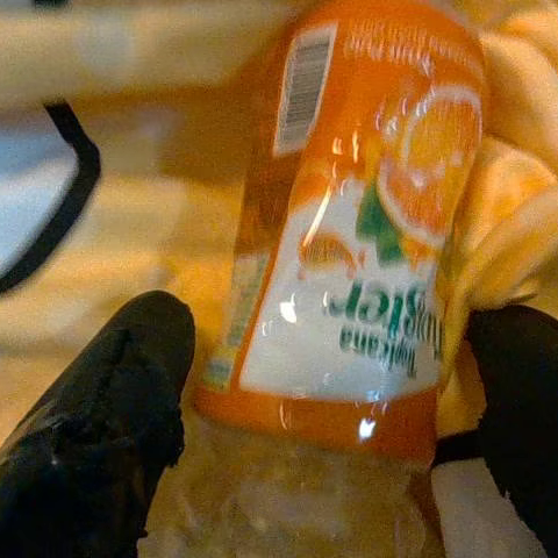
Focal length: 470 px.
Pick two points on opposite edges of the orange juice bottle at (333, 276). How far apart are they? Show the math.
Actual size ≈ 3.9 cm
Endpoints: (235, 263), (436, 291)
Size in the image = √((436 - 235)² + (291 - 263)²) = 203 px
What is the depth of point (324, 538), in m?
0.097
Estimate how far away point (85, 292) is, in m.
0.106
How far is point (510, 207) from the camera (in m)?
0.098
